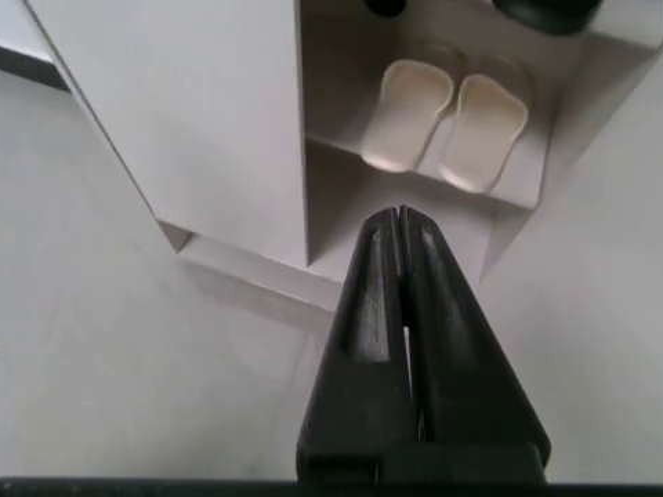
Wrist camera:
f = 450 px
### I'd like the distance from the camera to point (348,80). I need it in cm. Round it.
It's roughly 61 cm from the lens.

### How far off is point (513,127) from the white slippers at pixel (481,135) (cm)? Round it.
The distance is about 4 cm.

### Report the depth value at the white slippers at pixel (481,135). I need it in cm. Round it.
The white slippers at pixel (481,135) sits about 54 cm away.

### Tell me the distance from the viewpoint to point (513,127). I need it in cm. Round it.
The depth is 54 cm.

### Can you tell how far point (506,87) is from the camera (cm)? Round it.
55 cm or so.

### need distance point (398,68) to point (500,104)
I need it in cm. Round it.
It comes to 14 cm.

